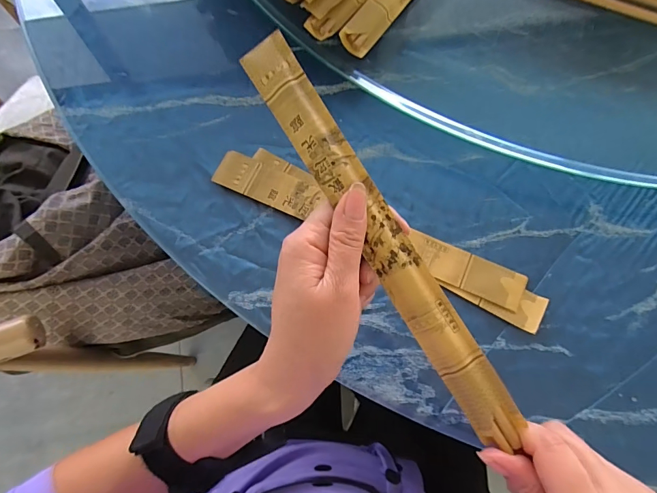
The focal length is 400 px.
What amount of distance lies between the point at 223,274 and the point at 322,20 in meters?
0.224

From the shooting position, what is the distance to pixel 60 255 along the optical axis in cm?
51.7

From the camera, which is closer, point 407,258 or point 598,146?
point 407,258

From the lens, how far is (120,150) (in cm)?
34.7

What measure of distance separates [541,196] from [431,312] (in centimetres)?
19.1

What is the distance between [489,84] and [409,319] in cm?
25.5

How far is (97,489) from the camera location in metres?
0.248

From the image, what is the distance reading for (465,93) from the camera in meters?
0.366

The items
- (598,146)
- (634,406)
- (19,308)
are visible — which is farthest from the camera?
(19,308)

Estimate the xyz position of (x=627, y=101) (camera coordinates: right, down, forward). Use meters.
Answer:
(0.278, -0.135, 0.374)

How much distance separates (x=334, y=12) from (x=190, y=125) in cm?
15.7

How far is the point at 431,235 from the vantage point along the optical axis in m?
0.331

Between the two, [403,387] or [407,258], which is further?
[403,387]

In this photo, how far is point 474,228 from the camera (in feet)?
1.099

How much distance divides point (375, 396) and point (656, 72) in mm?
395

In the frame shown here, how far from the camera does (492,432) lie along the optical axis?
0.732 ft

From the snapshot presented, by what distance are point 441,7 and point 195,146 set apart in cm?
25.8

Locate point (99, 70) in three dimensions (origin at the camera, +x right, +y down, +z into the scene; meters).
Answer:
(-0.210, -0.162, 0.369)

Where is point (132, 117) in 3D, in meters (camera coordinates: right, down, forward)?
(-0.175, -0.115, 0.359)

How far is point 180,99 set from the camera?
1.209 feet

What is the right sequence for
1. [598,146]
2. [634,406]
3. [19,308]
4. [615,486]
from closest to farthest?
[615,486] → [634,406] → [598,146] → [19,308]

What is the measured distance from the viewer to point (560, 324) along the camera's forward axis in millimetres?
313

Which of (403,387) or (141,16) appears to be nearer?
(403,387)
